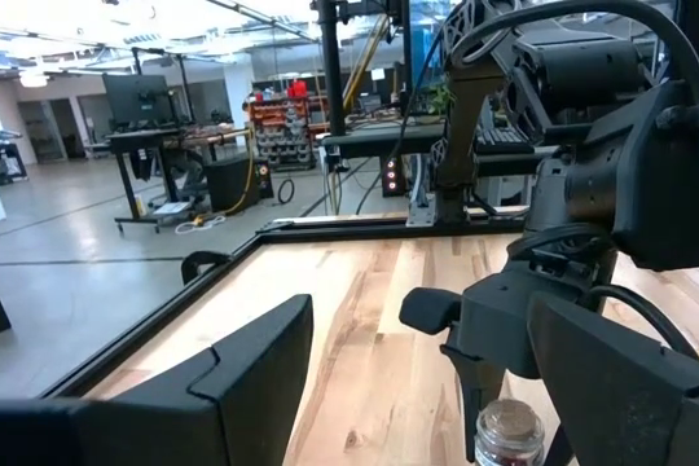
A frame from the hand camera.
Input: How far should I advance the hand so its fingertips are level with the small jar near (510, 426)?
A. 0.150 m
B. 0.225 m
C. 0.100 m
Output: C
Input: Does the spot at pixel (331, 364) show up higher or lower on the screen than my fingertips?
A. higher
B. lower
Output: B
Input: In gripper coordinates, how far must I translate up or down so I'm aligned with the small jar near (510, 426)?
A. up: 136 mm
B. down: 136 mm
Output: B
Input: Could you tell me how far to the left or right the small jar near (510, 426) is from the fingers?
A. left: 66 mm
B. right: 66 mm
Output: B
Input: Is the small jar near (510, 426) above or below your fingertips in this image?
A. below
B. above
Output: A
